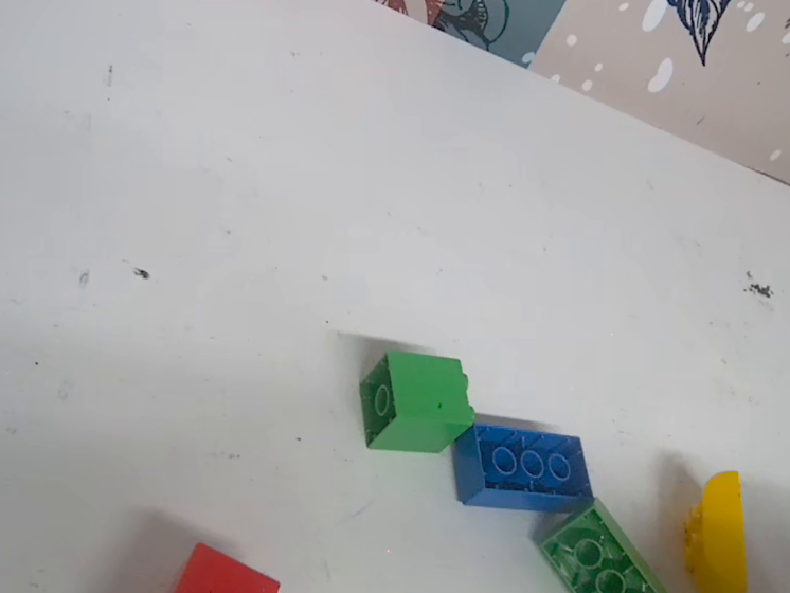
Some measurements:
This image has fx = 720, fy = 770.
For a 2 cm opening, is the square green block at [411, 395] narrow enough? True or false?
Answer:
false
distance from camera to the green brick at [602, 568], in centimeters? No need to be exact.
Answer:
Maybe 33 cm.
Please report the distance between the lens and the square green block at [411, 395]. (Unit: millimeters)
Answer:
Close to 310 mm.
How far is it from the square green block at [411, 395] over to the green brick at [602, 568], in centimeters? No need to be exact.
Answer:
About 12 cm apart.
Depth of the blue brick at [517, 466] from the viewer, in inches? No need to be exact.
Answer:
It's 13 in away.
